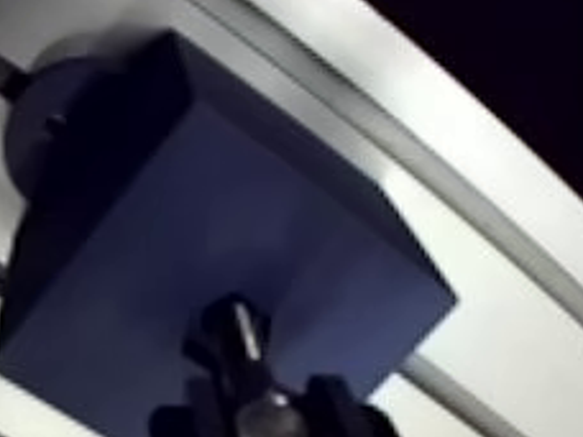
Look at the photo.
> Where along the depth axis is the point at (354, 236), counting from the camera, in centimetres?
~20.6cm
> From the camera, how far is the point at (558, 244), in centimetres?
~29.7cm
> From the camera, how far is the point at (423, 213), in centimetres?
~28.5cm
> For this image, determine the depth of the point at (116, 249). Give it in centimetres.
~19.6cm
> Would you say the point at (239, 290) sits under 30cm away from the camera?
Yep
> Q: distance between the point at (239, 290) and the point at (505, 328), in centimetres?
~12.9cm
